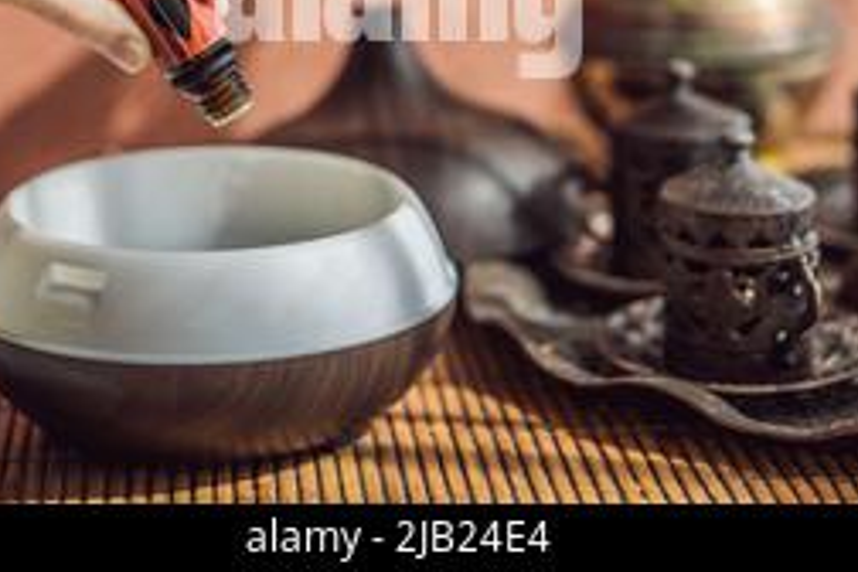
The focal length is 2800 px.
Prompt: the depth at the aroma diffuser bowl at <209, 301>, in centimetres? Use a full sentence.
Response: Measured from the camera, the aroma diffuser bowl at <209, 301> is 94.8 cm away.

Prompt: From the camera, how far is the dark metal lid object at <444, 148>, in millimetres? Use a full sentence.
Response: The dark metal lid object at <444, 148> has a depth from the camera of 1188 mm.

